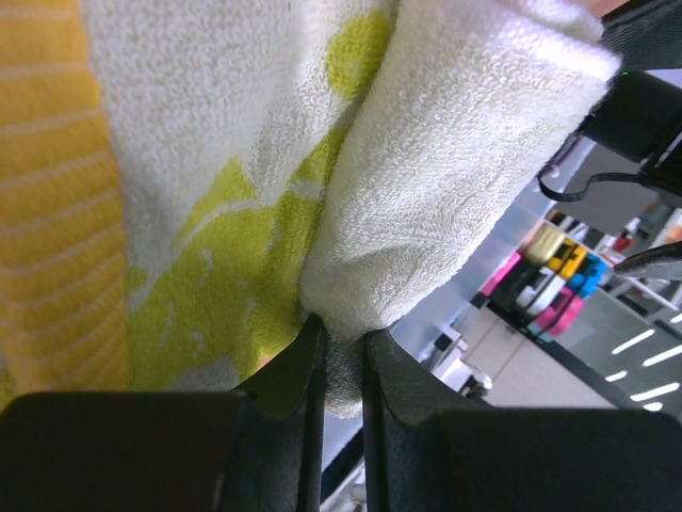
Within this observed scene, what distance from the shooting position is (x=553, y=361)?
12.196 ft

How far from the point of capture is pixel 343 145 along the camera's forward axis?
0.311 ft

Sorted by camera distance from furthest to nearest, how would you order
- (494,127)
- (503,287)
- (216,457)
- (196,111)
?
1. (503,287)
2. (494,127)
3. (196,111)
4. (216,457)

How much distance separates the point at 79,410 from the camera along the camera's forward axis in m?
0.033

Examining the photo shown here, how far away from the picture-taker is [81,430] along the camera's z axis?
32mm

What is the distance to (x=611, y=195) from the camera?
6.791ft

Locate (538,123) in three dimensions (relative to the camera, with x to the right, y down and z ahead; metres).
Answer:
(0.037, -0.027, 0.081)

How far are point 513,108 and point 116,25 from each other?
64 mm

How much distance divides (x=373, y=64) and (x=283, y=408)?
0.220 feet

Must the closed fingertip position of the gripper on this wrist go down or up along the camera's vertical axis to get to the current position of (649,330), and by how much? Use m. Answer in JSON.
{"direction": "down", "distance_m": 0.593}

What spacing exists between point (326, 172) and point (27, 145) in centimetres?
6.2

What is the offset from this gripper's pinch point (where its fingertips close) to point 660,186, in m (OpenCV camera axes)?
(0.244, -0.077, 0.171)

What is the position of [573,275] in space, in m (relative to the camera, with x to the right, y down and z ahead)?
(1.956, 0.144, 3.580)

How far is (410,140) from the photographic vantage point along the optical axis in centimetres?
8.2

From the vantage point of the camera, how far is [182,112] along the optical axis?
0.190 feet

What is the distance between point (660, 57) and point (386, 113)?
0.333 ft

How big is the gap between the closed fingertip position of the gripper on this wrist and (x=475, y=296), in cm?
66.5

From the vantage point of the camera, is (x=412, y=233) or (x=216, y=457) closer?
(x=216, y=457)

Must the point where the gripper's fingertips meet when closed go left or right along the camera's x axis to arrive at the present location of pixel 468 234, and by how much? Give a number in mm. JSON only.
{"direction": "right", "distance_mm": 31}

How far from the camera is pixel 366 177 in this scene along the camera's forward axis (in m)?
0.092

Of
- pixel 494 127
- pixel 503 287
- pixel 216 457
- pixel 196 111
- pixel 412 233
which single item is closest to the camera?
pixel 216 457

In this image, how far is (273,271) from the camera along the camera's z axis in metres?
0.111

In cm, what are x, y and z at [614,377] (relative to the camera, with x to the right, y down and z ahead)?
(238.4, 105.6, 368.4)

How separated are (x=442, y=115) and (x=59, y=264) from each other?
0.216ft

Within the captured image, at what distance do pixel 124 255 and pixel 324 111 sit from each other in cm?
4.7

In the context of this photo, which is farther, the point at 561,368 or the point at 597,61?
the point at 561,368
